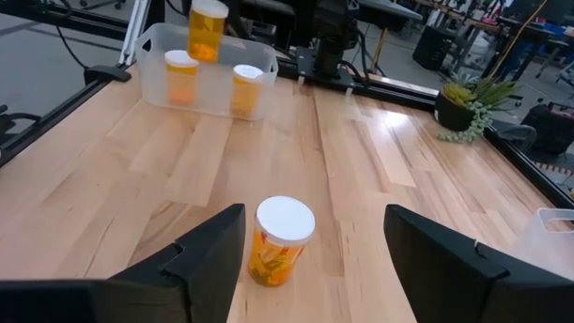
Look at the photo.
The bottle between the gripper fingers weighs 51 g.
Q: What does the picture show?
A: A black gripper reaches toward an orange bottle with a white lid on a wooden table, with more such bottles in a clear bin and a potted plant behind.
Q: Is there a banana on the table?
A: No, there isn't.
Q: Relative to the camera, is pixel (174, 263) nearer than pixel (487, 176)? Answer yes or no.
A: Yes
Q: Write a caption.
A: A robot gripper approaches an orange pill bottle on a wooden tabletop.
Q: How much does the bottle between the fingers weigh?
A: The bottle between the fingers weighs 51 g.
